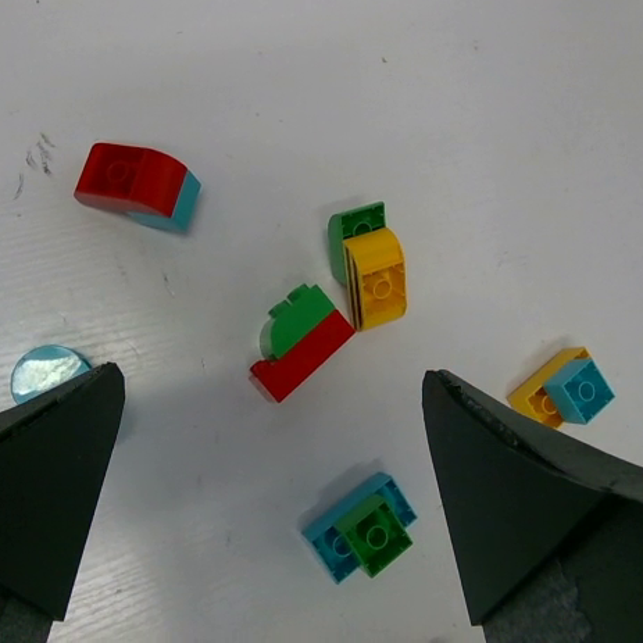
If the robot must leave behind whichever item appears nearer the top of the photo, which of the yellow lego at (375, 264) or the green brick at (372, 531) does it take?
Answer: the green brick
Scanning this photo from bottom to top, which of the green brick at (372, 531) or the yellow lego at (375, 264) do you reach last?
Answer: the yellow lego
